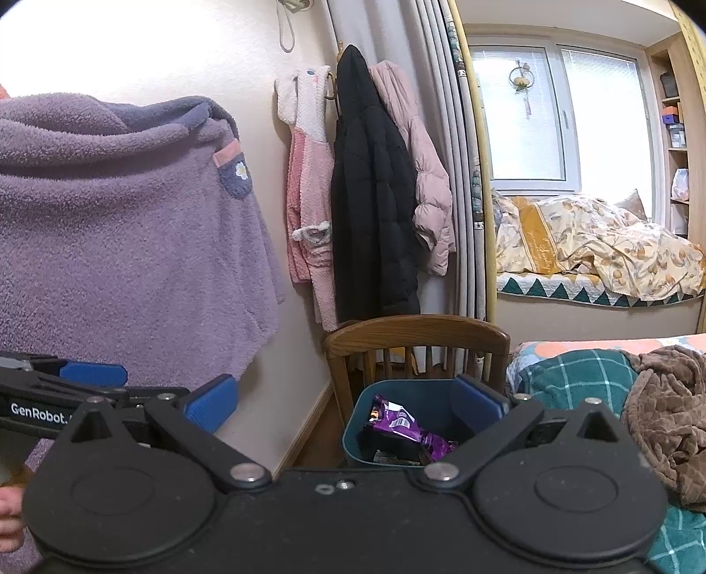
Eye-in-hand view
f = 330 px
The real-world distance between the spot at (493,94) and the spot at (155,73) is approximately 205.5 cm.
The real-world distance between the spot at (483,207) and the spot at (90,280) is approximately 140.1 cm.
The real-world distance between the spot at (398,173) and the spot at (159,68) is approximately 85.5 cm.
Seen from the camera, the spot at (159,68) lies at a depth of 57.7 cm.
